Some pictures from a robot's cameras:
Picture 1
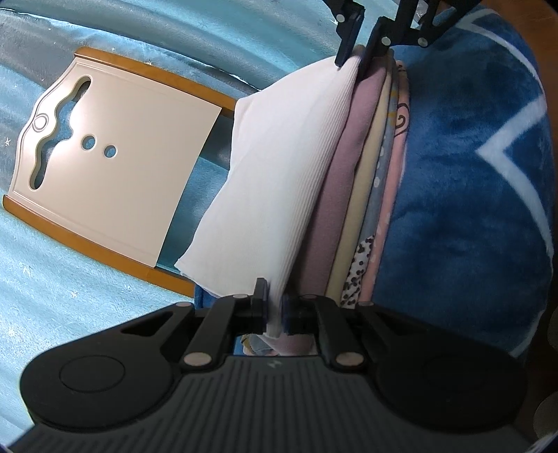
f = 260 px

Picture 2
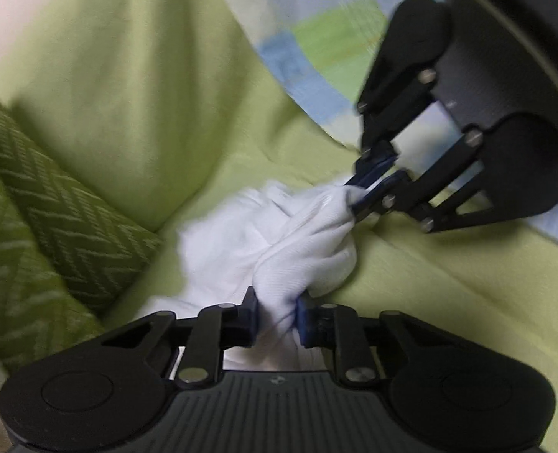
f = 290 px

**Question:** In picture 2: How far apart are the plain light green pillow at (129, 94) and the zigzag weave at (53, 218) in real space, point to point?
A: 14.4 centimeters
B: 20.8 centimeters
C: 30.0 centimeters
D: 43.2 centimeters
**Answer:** B

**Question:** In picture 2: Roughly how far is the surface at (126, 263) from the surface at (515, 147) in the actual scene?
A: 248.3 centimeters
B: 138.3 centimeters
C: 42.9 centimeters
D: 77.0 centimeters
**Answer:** C

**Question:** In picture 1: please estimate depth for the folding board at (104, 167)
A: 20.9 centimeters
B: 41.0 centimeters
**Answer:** B

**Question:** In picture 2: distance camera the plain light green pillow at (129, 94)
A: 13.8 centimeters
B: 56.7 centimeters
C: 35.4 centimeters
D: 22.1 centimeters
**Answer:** C

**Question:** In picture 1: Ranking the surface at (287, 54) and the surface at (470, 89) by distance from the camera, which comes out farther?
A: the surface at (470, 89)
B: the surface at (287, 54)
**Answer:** B

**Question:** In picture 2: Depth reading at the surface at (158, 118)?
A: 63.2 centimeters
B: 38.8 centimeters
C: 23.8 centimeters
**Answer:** B

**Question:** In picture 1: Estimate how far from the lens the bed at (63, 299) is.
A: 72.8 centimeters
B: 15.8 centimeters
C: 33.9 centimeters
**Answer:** C

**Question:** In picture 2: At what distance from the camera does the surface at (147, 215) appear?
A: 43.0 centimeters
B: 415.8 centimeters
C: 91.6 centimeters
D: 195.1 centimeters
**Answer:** A

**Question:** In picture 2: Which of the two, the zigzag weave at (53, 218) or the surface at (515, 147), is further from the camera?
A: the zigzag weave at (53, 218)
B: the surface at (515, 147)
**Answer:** A

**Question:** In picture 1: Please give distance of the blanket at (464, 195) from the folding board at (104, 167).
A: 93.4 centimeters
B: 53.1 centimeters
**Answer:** B

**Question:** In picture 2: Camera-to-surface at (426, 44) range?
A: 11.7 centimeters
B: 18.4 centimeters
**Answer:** A

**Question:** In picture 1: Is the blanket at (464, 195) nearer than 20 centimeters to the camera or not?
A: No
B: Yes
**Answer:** B

